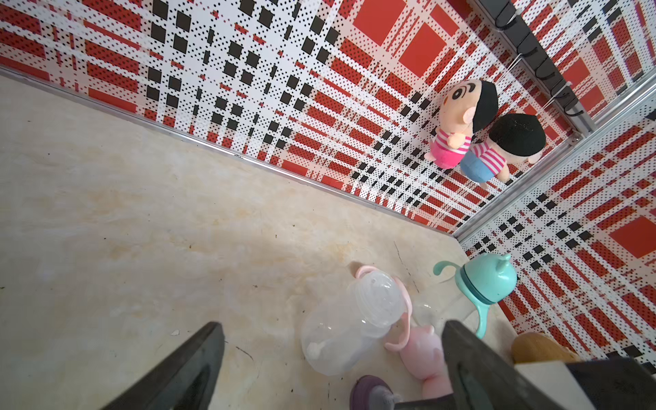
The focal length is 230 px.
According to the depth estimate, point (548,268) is 66.6cm from the camera.
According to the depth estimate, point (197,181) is 38.7cm from the camera.
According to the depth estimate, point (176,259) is 28.8cm from the camera.
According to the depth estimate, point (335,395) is 27.8cm from the camera.
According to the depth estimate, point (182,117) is 47.0cm from the camera.
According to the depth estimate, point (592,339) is 56.7cm from the camera.
